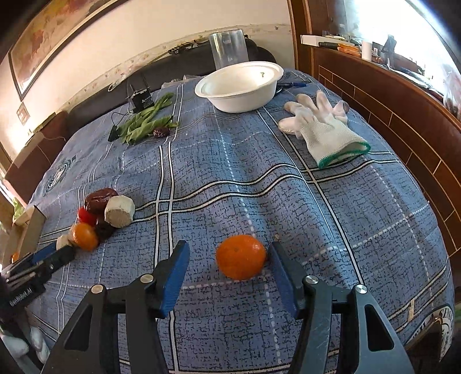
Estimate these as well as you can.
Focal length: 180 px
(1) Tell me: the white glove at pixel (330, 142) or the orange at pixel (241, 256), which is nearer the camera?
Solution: Pretty sure it's the orange.
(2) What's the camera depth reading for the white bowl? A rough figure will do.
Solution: 11 in or so.
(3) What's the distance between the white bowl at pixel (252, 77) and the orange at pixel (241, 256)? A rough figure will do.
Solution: Straight line: 13 in.
